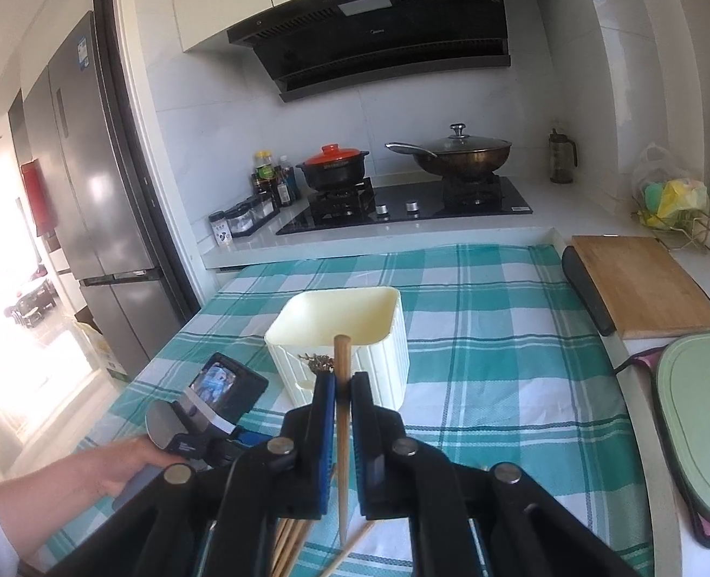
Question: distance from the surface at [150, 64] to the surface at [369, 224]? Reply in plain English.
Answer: A string stretched from the surface at [150, 64] to the surface at [369, 224] would measure 88.0 cm.

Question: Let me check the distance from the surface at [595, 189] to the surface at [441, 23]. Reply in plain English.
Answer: distance from the surface at [595, 189] to the surface at [441, 23] is roughly 72.5 cm

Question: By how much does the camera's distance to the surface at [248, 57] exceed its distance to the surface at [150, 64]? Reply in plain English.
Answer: The depth gap between the surface at [150, 64] and the farther surface at [248, 57] is 44.3 cm.

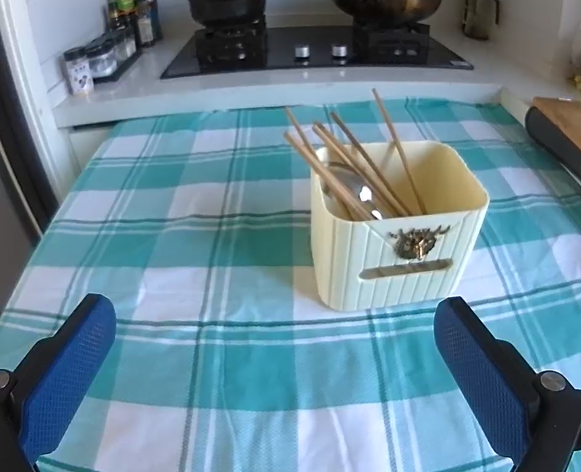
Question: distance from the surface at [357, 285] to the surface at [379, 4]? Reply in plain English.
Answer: A string stretched from the surface at [357, 285] to the surface at [379, 4] would measure 73.2 cm.

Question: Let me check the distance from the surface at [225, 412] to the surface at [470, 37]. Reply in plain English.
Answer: distance from the surface at [225, 412] to the surface at [470, 37] is roughly 128.4 cm

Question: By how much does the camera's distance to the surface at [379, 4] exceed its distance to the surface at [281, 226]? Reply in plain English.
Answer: The depth gap between the surface at [281, 226] and the farther surface at [379, 4] is 27.5 cm.

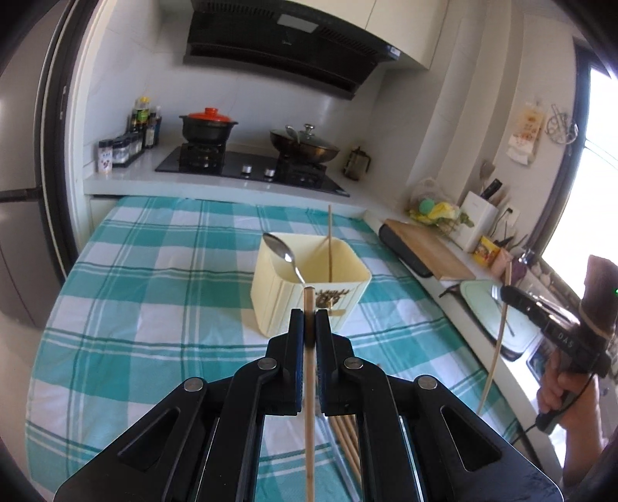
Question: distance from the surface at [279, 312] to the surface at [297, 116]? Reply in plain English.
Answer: A string stretched from the surface at [279, 312] to the surface at [297, 116] would measure 114.8 cm.

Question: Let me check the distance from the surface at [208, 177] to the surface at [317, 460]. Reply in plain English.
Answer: distance from the surface at [208, 177] to the surface at [317, 460] is roughly 79.5 cm

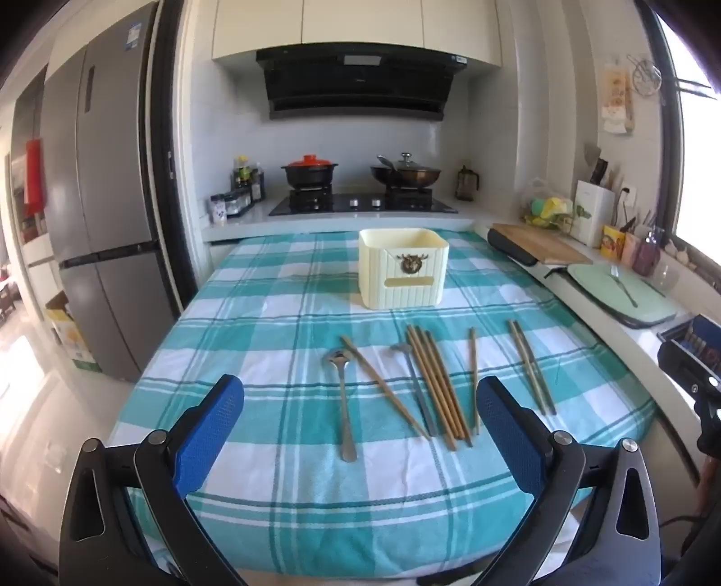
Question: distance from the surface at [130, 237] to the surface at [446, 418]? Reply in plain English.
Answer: A string stretched from the surface at [130, 237] to the surface at [446, 418] would measure 118.6 cm.

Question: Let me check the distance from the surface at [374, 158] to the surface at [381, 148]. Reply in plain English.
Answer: distance from the surface at [374, 158] to the surface at [381, 148] is roughly 6.7 cm

